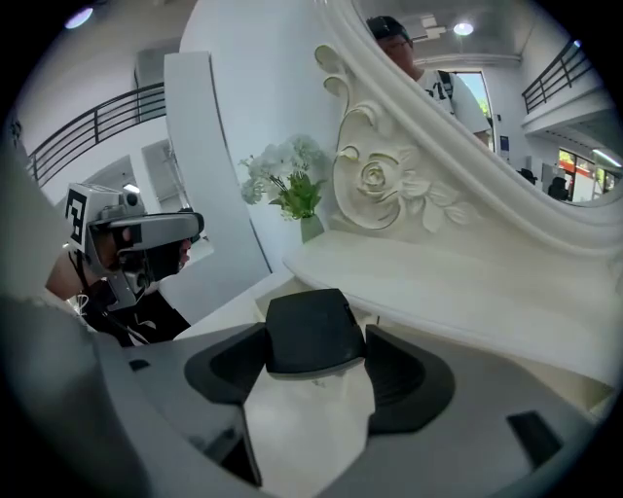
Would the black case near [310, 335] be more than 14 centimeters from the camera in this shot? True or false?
False
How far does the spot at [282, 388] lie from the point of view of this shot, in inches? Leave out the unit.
5.6
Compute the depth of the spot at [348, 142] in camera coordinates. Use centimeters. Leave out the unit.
18.7
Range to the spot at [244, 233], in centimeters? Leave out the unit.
76.2
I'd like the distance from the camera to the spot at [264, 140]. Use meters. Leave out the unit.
0.378
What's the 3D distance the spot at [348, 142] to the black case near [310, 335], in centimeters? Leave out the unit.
24.8
